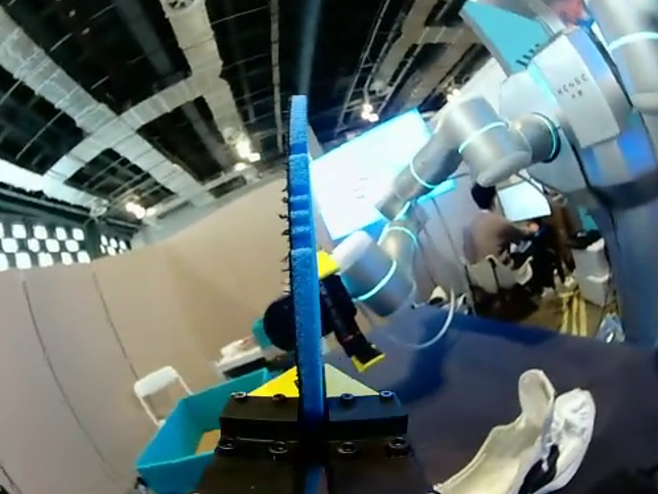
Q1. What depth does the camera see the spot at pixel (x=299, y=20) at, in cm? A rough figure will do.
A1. 359

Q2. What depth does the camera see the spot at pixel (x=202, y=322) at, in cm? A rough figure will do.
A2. 251

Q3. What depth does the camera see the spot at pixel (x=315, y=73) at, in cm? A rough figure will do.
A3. 510

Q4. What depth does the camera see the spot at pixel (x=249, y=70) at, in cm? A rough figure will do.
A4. 430

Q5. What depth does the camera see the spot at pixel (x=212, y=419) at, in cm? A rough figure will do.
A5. 68

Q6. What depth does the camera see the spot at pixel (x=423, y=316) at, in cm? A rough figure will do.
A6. 101

